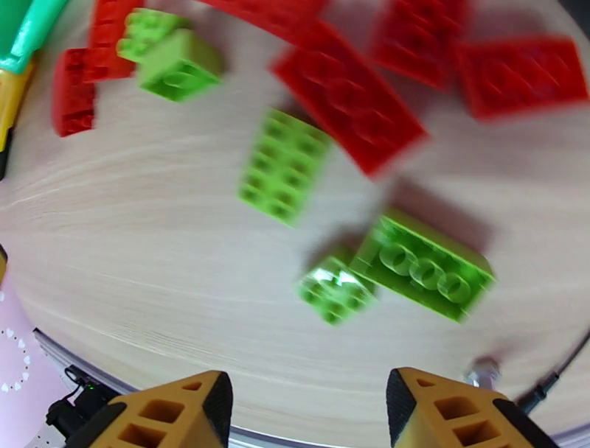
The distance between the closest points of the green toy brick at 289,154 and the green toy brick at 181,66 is 3.2cm.
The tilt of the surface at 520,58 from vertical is 80°.
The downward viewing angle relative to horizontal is 61°.
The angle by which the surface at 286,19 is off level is 5°.
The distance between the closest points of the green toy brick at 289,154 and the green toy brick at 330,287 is 2.4cm.
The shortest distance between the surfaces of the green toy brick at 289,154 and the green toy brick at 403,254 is 3.1cm.
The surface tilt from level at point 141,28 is 2°.
